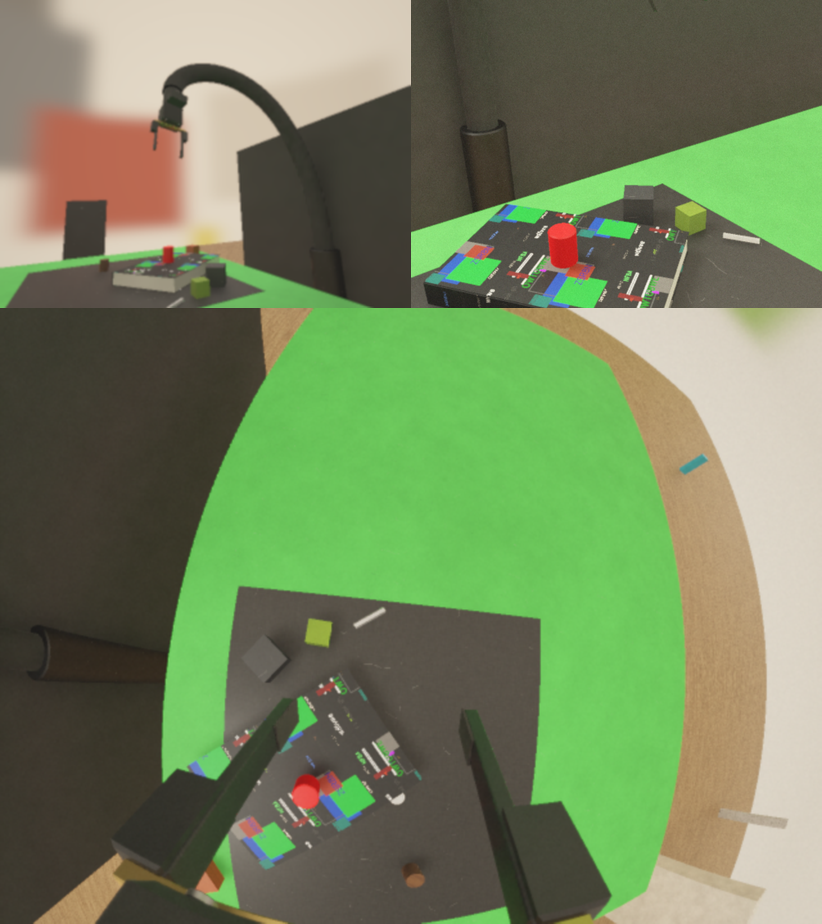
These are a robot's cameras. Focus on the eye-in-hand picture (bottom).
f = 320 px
Seen from the camera, the block seen at (266, 659) lies at a depth of 13.3 inches.
Out of the cube seen at (318, 633) and the cylinder seen at (306, 792), the one further from the camera is the cube.
Of the spot at pixel (146, 607) and the book seen at (322, 752), the camera is closer to the book seen at (322, 752).
The vector from the block seen at (266, 659) to the cube seen at (318, 633) has a length of 2.7 inches.
The estimated depth of the spot at pixel (81, 599) from the camera is 15.3 inches.
Relative to the camera, the spot at pixel (195, 560) sits at a depth of 14.7 inches.
